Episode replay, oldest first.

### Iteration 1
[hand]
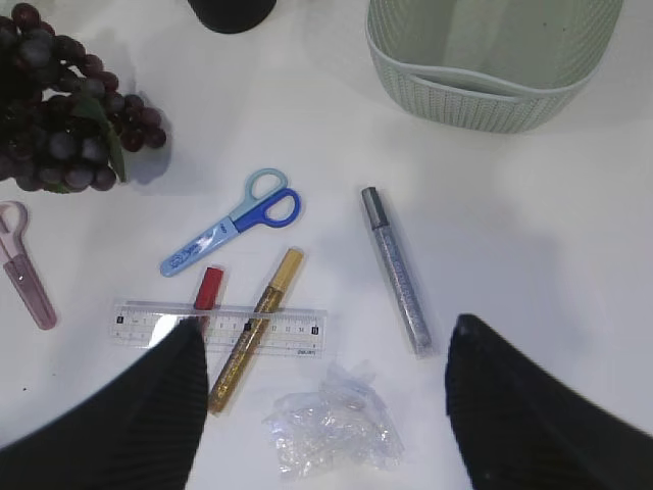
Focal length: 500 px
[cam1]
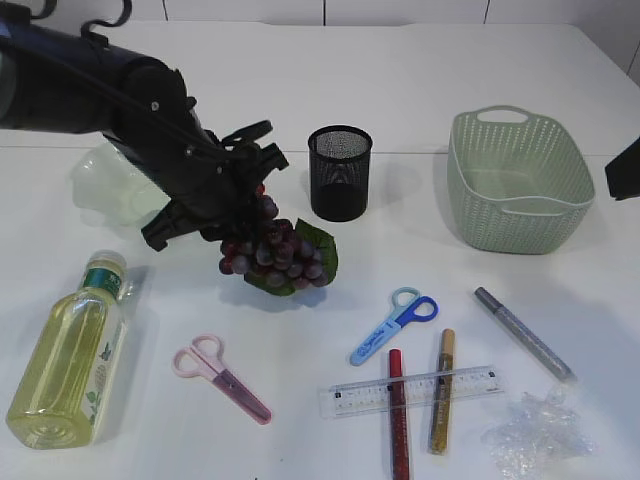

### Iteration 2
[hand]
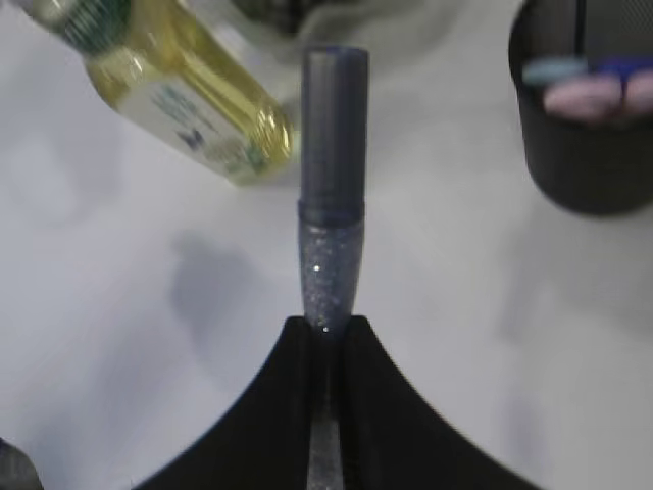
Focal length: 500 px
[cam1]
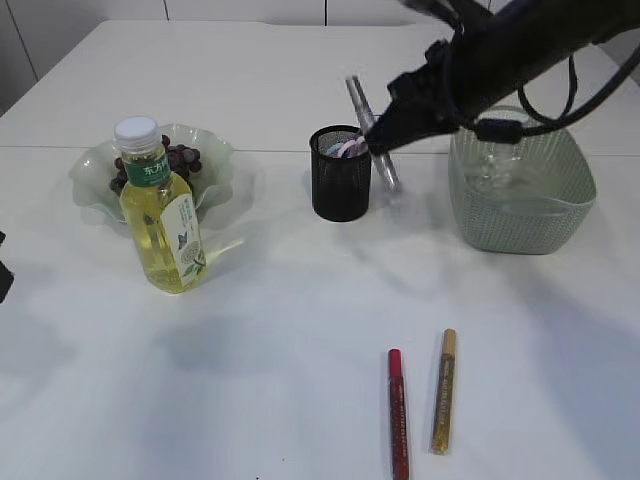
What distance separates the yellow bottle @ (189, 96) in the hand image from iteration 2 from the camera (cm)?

28.7cm

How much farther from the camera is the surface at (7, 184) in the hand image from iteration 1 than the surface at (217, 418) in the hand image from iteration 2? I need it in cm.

10.2cm

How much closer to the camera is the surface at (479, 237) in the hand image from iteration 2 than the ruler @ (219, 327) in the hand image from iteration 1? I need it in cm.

6.7cm

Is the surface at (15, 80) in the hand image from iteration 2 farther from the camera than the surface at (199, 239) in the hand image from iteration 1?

Yes

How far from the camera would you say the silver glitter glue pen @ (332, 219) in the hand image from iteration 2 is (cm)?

9.9cm

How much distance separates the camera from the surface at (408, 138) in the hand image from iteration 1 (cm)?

39.8cm

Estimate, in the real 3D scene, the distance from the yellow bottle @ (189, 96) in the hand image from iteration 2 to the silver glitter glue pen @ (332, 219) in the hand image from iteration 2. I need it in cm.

21.8cm

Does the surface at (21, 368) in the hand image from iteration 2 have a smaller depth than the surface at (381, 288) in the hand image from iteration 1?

No

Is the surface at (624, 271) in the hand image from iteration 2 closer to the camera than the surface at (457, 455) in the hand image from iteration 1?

Yes

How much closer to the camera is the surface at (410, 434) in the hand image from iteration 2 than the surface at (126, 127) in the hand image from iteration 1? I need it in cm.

32.2cm

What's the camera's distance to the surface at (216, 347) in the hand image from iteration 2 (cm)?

36.4cm

